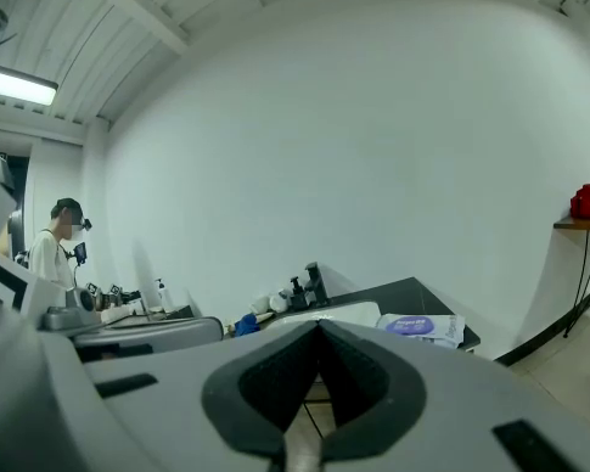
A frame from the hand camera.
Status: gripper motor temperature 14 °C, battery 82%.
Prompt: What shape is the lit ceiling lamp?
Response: It is a long rectangle.

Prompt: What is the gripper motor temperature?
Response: 14 °C

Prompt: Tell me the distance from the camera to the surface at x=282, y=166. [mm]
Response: 835 millimeters

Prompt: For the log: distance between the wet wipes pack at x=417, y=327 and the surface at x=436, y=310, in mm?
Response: 129 millimeters

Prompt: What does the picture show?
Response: A wide view past a dark gripper shows a black table with assorted items against a plain white wall, and a person wearing a dark cap and headgear standing at the left.

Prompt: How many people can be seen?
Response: One person can be seen.

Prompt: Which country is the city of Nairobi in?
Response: Kenya

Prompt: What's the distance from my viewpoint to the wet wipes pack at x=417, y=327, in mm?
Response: 324 millimeters

